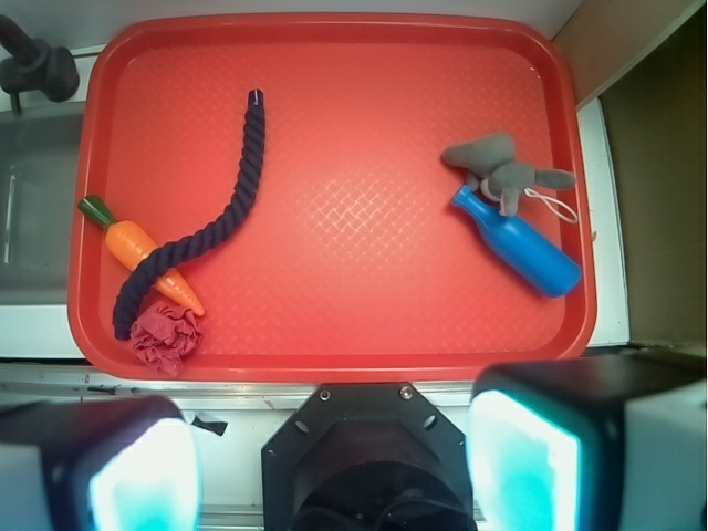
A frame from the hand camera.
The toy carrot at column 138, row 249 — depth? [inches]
12.4
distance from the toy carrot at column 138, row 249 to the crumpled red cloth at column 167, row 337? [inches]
3.4
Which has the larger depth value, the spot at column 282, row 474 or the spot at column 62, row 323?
spot at column 62, row 323
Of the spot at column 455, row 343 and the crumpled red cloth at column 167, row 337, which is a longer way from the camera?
spot at column 455, row 343
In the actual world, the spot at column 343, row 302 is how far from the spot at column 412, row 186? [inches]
5.1
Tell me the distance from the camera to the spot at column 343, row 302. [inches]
13.3
